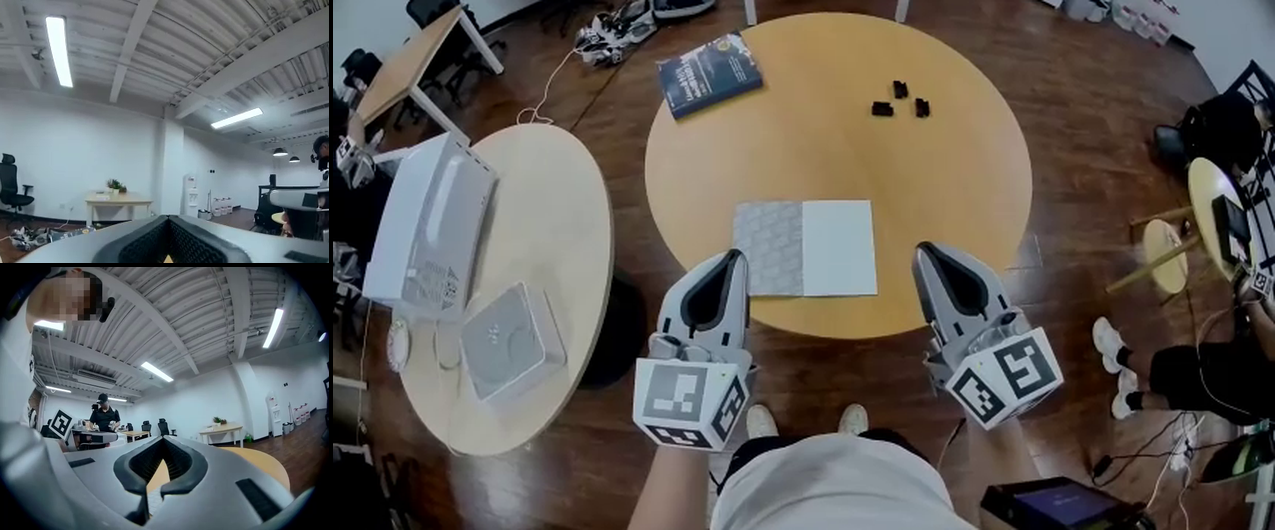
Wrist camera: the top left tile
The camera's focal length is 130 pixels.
the spot at pixel 184,59 z distance from camera:
6.9 feet
viewer distance to the spot at pixel 114,88:
8.2 feet
farther one between the spot at pixel 256,163 and the spot at pixel 220,75:
the spot at pixel 256,163
the spot at pixel 90,182 or the spot at pixel 231,209 farther away:
the spot at pixel 231,209
the spot at pixel 242,209 observed depth:
12.8 feet
